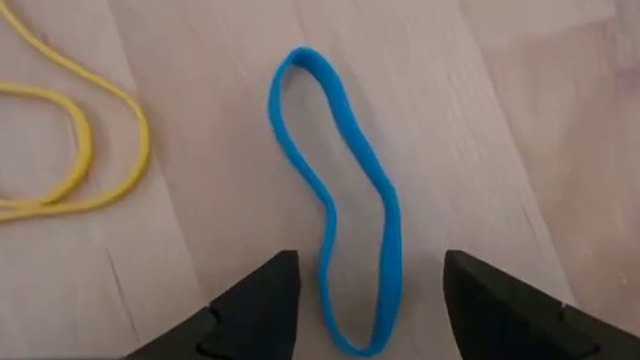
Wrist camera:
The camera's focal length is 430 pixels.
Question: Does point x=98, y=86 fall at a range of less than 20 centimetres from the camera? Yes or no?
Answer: Yes.

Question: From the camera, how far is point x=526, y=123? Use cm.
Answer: 12.1 centimetres.

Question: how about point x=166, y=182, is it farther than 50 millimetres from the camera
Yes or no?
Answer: Yes.

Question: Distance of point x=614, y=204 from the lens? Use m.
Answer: 0.120 metres.

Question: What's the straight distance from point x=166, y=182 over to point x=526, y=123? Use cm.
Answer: 10.0 centimetres.

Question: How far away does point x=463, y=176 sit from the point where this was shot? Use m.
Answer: 0.118 metres.

